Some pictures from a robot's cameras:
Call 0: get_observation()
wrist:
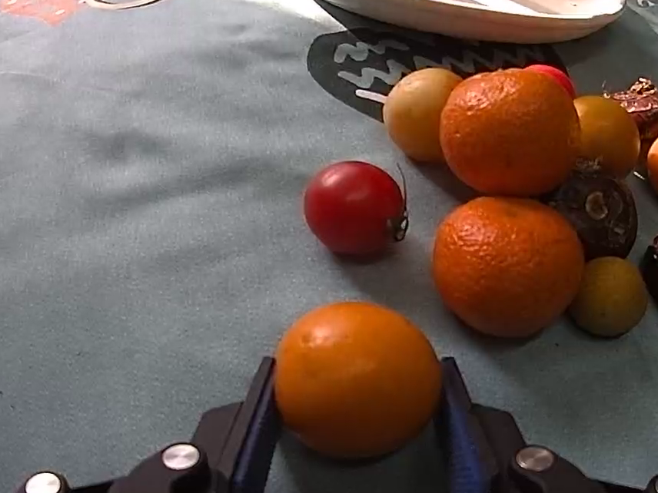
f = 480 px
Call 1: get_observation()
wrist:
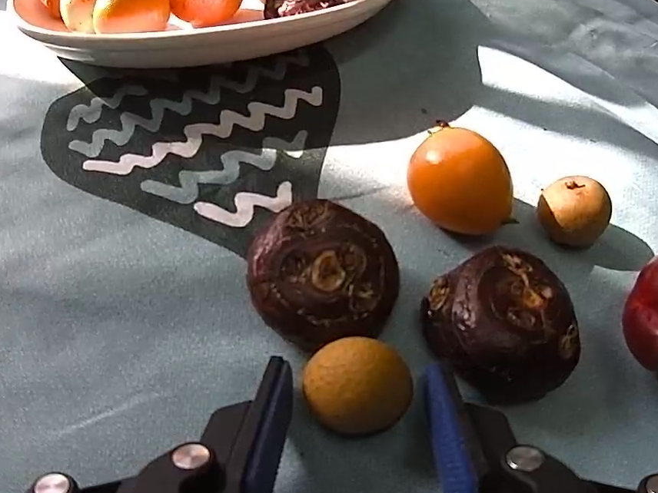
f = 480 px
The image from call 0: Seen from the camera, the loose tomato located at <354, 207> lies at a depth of 144 mm.
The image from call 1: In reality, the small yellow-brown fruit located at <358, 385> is 27 mm wide.
